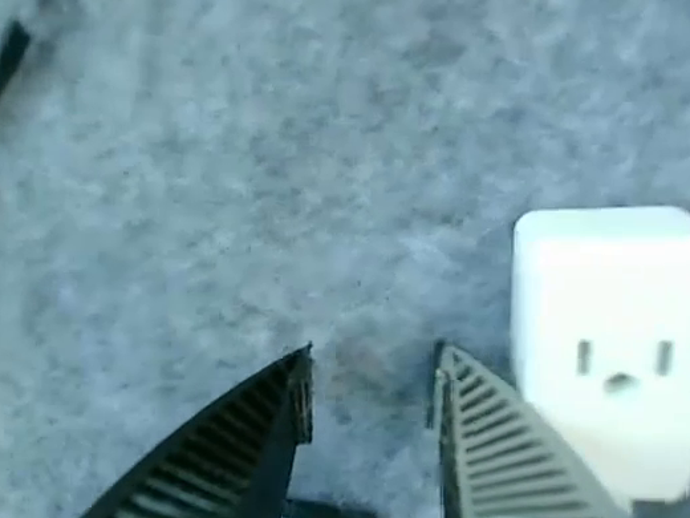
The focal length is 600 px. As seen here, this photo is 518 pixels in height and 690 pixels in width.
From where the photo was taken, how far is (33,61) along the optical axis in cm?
12.7

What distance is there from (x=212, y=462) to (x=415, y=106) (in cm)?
7.1

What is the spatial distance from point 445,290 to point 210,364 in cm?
6.0

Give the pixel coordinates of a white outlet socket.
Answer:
(624, 340)

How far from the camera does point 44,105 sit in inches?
5.15

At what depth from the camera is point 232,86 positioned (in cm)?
11.9

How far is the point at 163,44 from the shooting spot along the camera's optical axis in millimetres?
120

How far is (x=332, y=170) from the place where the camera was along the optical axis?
120 millimetres

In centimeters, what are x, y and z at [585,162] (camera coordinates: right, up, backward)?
(4.3, 1.7, -10.7)

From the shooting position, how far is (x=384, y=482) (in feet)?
0.468

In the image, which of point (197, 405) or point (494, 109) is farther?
point (197, 405)

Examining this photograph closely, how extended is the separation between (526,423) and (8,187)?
0.124 metres

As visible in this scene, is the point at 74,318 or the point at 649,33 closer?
the point at 649,33

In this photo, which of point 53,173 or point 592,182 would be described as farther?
point 53,173

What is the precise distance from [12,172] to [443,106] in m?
0.099

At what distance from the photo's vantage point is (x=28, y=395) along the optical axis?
0.532 feet

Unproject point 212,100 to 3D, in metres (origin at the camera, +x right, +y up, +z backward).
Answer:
(-0.026, 0.032, -0.121)

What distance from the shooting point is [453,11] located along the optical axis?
0.342 ft
